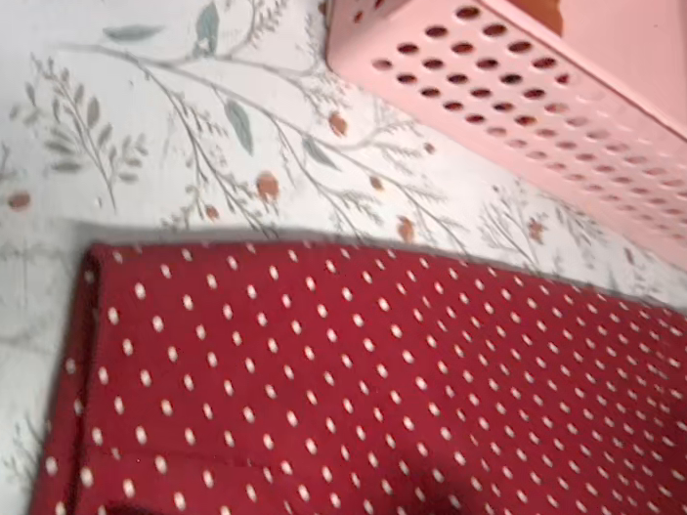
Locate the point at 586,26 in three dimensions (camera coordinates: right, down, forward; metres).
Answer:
(0.149, -0.140, 0.468)

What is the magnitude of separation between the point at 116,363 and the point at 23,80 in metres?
0.098

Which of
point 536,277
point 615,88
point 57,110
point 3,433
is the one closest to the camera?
point 3,433

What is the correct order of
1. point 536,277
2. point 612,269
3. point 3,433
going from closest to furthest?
point 3,433
point 536,277
point 612,269

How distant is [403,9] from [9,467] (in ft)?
0.690

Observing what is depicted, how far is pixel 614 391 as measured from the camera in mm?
387

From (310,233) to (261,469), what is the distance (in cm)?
9.5

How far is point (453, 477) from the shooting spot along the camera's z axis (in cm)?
30.5

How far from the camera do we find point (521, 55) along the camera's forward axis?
287mm

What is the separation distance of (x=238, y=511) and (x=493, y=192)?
21.5 cm

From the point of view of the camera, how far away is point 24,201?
0.203 meters

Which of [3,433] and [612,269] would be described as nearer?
[3,433]

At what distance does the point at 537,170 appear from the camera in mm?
375

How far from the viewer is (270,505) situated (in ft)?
0.783

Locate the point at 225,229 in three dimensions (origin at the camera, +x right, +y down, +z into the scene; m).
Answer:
(-0.048, -0.010, 0.257)

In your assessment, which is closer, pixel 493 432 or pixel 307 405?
pixel 307 405

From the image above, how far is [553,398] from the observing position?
356 mm

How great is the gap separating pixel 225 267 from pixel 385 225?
10.1 centimetres

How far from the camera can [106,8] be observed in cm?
23.7

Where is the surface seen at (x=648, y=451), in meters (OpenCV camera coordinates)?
(0.152, 0.094, 0.399)

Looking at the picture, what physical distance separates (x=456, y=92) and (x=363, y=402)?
0.136m

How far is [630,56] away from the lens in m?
0.493

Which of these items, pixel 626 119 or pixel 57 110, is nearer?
pixel 57 110
